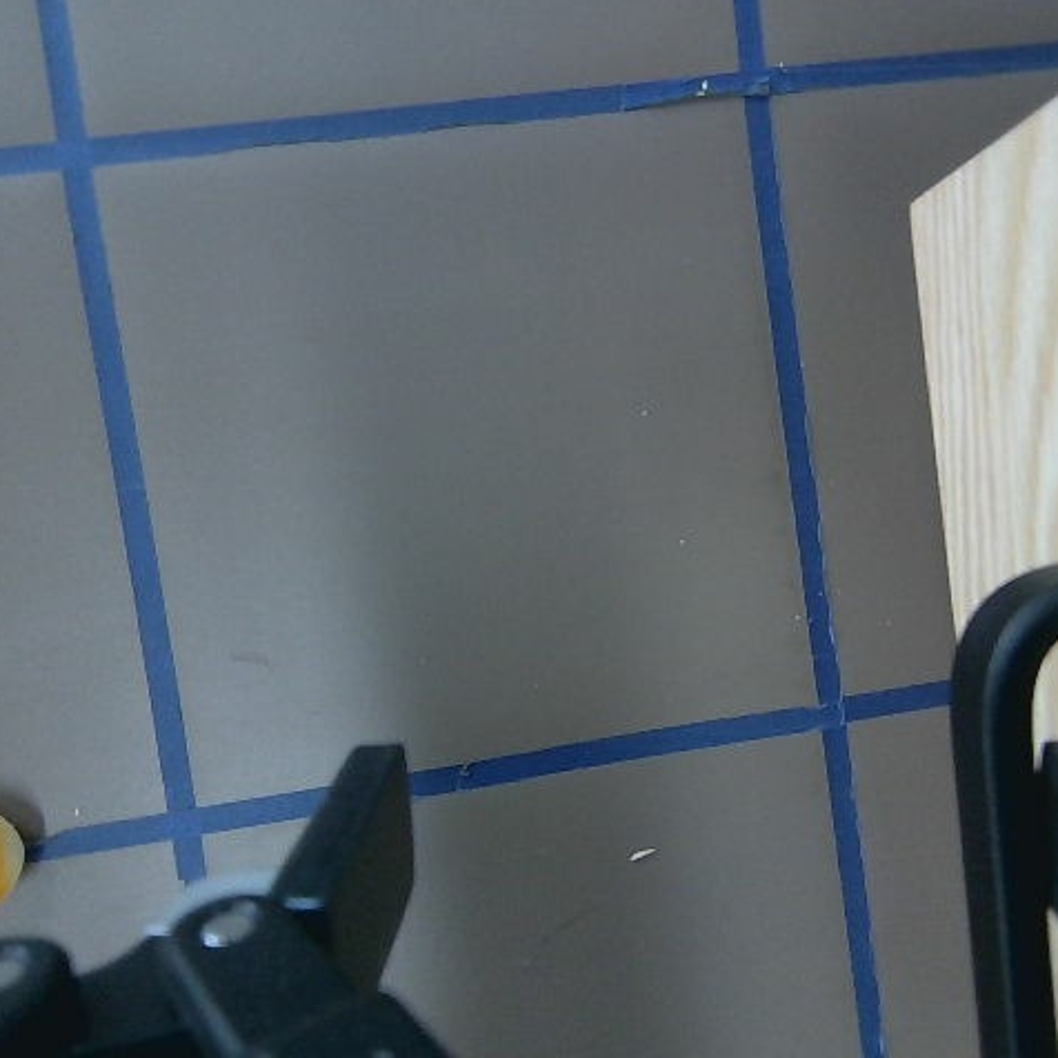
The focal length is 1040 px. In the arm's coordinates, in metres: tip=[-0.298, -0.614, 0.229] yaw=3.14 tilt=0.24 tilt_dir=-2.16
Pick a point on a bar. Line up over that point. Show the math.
Bar: pixel (1005, 836)
Where the gripper would land: (611, 623)
Gap right in the image ≈ 0.034 m
Gap up in the image ≈ -0.004 m
Image right, in the arm's axes = (cos(yaw), sin(yaw)) = (cos(3.14), sin(3.14)) = (-1.000, 0.002)
Image up, in the arm's axes = (-sin(yaw), cos(yaw)) = (-0.002, -1.000)
Move = gap right * image right + gap up * image up = 0.034 * (-1.000, 0.002) + (-0.004) * (-0.002, -1.000) = (-0.034, 0.004) m
New position = tip + move = (-0.298, -0.614) + (-0.034, 0.004) = (-0.332, -0.610) m
Distance to move = sqrt((-0.034)^2 + 0.004^2) = 0.034 m
Lined up to begin with (within 0.02 m)? 0.034 >= 0.02, so no
